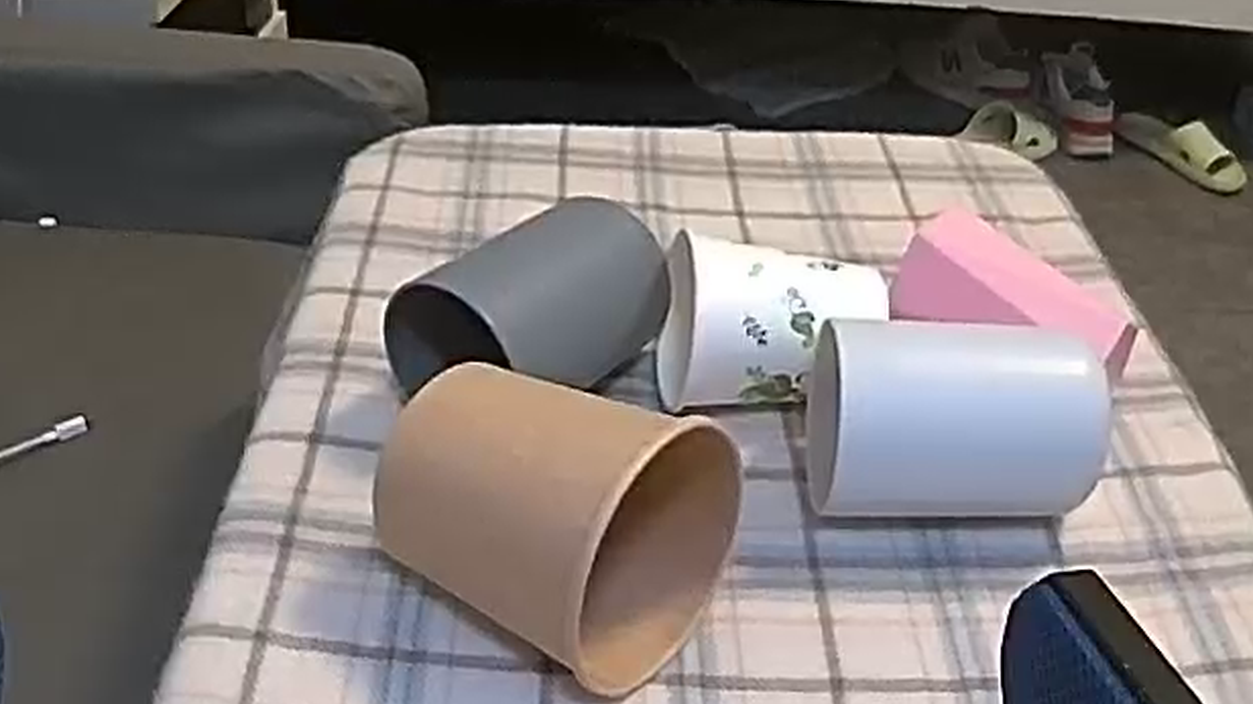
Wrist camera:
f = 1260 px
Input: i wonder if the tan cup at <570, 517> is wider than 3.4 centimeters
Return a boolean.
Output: True
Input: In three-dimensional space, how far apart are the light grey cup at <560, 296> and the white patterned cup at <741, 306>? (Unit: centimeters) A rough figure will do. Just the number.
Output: 7
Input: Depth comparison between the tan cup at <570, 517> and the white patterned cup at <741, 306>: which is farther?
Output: white patterned cup
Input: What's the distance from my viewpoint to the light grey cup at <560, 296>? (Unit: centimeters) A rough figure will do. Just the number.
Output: 47
